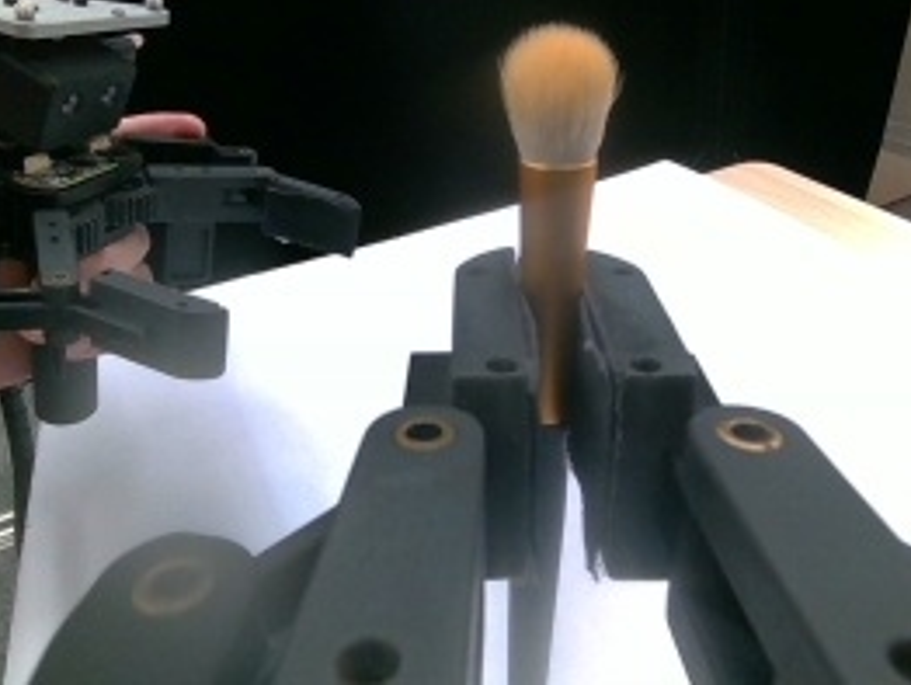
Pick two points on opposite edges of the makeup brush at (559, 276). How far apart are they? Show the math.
True size ≈ 4.7 cm
Endpoints: (559, 26), (559, 422)
Size in the image = 422 - 26 = 396 px
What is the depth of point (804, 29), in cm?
132.0
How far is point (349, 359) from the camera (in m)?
0.44
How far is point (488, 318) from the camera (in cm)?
8.5
